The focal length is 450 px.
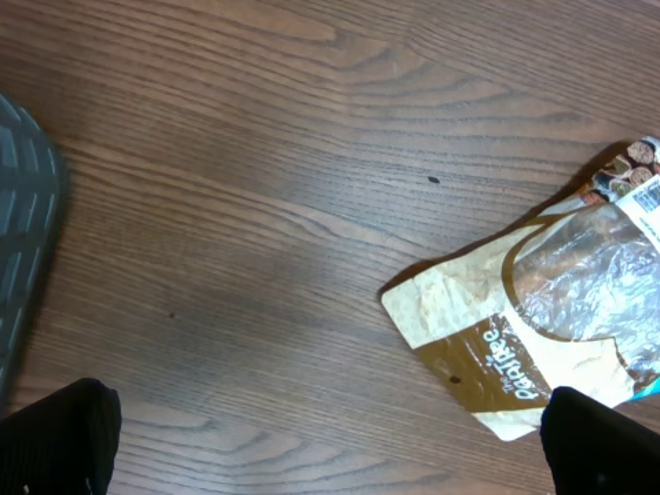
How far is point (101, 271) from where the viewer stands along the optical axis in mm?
301

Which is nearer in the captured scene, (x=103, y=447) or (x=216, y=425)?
(x=103, y=447)

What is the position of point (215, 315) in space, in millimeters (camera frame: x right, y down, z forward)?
(-80, 48, 311)

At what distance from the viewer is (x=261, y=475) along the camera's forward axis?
0.323m

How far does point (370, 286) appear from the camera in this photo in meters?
0.321

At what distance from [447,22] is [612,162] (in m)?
0.151

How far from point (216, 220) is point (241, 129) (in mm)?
64

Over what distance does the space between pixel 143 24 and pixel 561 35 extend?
11.54 inches

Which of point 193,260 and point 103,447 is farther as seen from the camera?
point 193,260

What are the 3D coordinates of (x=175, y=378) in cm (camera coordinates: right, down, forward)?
(-10.9, 9.2, 31.1)

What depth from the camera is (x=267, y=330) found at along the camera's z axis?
316 mm

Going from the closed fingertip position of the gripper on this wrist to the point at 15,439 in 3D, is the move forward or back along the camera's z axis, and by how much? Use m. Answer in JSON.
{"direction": "back", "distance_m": 0.027}

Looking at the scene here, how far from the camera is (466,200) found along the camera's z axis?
324 millimetres

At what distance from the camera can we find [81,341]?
303 mm

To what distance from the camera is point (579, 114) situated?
329mm

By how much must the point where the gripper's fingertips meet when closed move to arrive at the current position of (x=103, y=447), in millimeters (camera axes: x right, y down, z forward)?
(-47, 9, 0)

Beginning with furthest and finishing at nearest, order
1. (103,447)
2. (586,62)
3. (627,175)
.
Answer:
(586,62), (627,175), (103,447)

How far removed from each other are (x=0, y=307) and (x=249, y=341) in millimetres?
148

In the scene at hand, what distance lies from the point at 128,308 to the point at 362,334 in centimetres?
16.4

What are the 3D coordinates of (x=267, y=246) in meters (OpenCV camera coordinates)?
(-0.044, 0.000, 0.311)

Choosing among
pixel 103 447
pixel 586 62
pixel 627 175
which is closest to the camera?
pixel 103 447

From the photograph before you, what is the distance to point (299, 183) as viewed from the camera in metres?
0.310

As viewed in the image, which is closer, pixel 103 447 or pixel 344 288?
pixel 103 447

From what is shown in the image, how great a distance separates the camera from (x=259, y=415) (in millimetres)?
319

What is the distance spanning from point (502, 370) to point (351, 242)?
0.429ft

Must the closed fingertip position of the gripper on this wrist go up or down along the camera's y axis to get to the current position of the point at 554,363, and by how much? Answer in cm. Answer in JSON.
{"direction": "down", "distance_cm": 4.0}

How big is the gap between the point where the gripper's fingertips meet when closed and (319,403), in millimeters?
242
